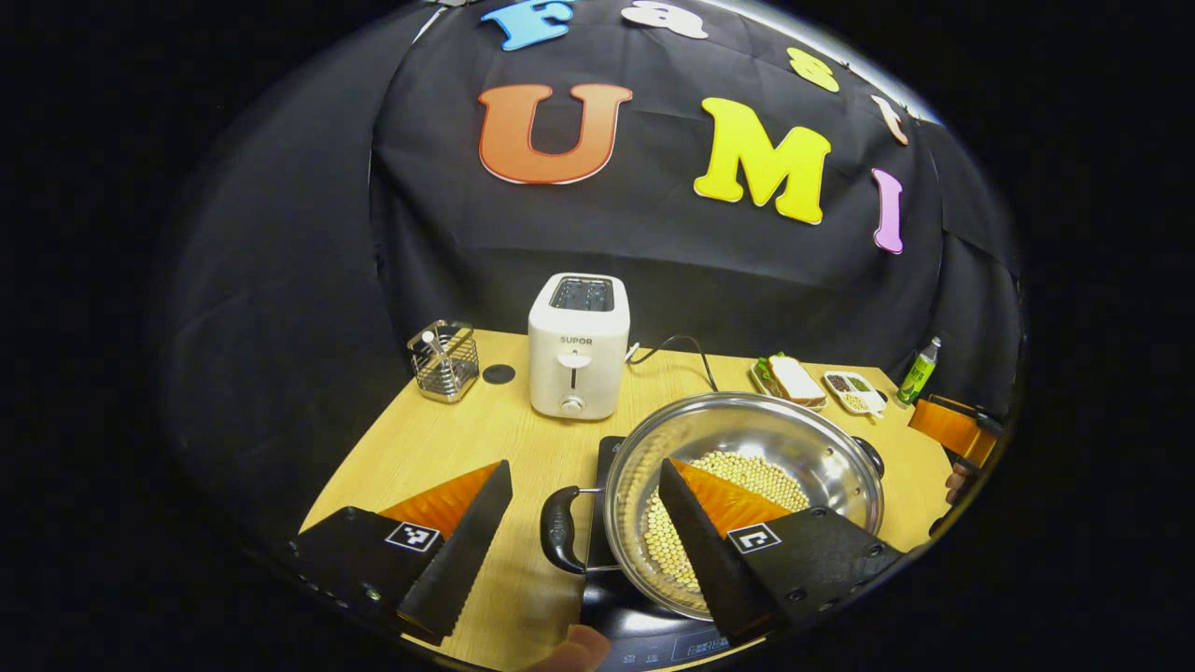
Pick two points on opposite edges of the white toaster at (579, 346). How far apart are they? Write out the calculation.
Physical span ≈ 10.9 cm
Opposite edges: (530, 344), (626, 349)
Span in the image = sqrt((626 - 530)^2 + (349 - 344)^2) = 96 px
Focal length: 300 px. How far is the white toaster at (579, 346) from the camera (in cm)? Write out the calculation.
Depth = focal length * physical span / span in the image = 300 * 10.9 / 96 = 34.1 cm
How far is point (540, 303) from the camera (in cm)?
36.4
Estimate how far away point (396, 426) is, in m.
0.31
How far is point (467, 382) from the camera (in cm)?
40.2
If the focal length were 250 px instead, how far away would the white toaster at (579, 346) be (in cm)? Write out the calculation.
Depth = focal length * physical span / span in the image = 250 * 10.9 / 96 = 28.4 cm
